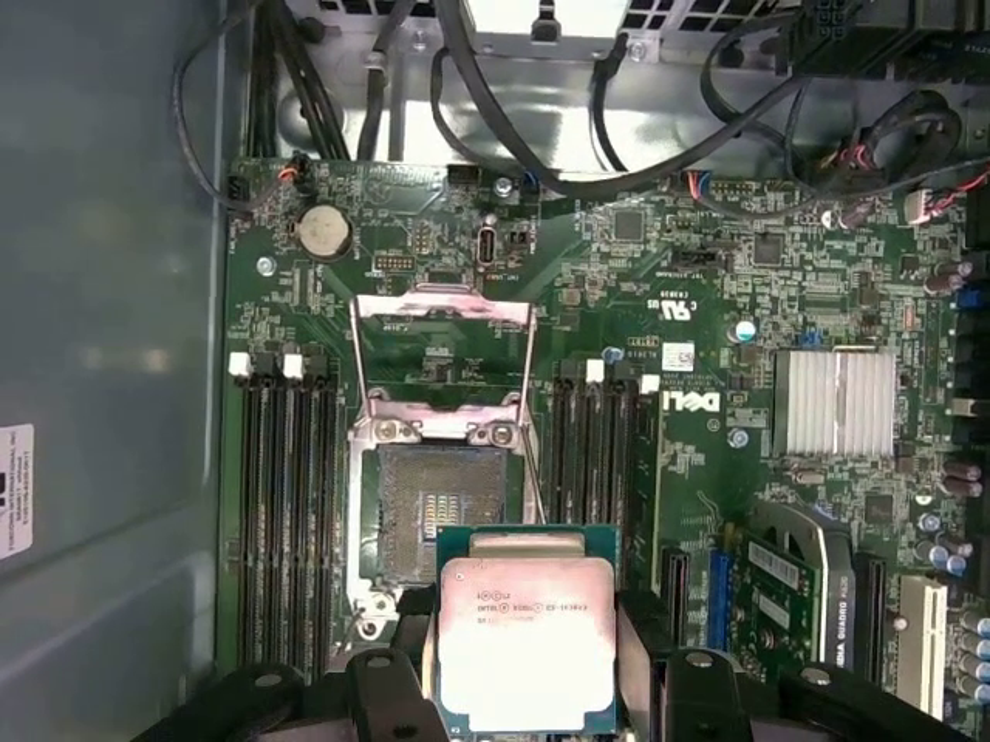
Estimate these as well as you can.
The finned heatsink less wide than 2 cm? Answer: no
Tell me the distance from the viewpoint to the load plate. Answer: The distance between the camera and the load plate comes out to 20.3 cm.
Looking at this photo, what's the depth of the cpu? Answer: The camera sees the cpu at a depth of 14.5 cm.
